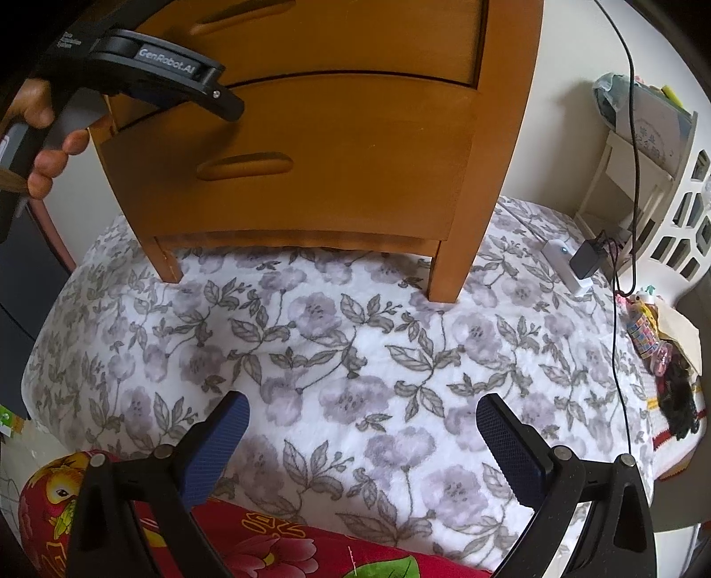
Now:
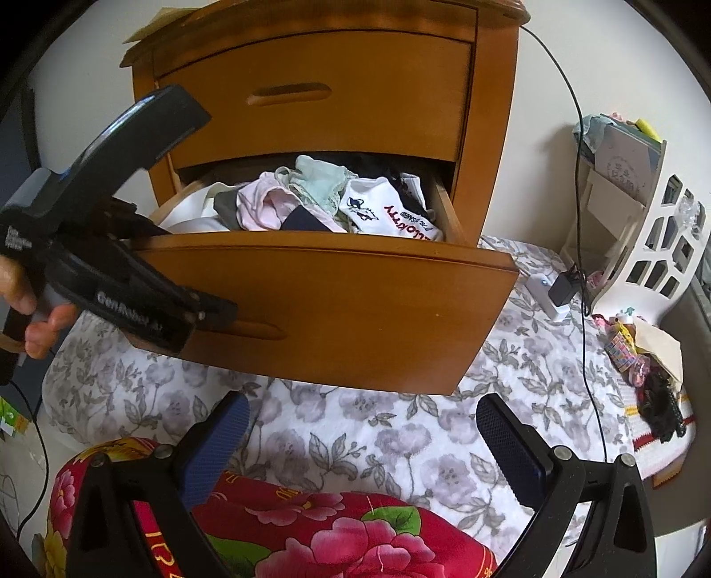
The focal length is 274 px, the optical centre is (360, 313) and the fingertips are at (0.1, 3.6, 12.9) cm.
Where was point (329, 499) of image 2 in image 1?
[299, 551]
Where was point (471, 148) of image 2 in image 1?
[490, 75]
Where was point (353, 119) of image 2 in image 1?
[325, 33]
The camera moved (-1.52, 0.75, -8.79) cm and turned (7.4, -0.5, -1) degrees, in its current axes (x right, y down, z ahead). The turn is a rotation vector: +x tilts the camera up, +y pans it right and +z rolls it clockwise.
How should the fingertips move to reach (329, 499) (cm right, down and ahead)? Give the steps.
Same point in image 1: (299, 551)
Lens distortion: too large to triangulate
Estimated depth ≈ 18.2 cm
Right of the camera ≈ -2.5 cm
Down from the camera ≈ 15.0 cm
Offset = (right, down, depth) − fingertips = (-2.5, 15.0, 18.2) − (0.1, 3.6, 12.9) = (-2.6, 11.4, 5.3) cm
Between the fingers? no
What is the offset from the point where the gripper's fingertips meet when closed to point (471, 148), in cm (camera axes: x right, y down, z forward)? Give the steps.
Same point in image 1: (490, 75)
Lens distortion: too large to triangulate
Estimated depth ≈ 23.6 cm
Right of the camera ≈ 11.9 cm
Down from the camera ≈ -17.6 cm
Offset = (right, down, depth) − fingertips = (11.9, -17.6, 23.6) − (0.1, 3.6, 12.9) = (11.8, -21.2, 10.7) cm
Between the fingers? no
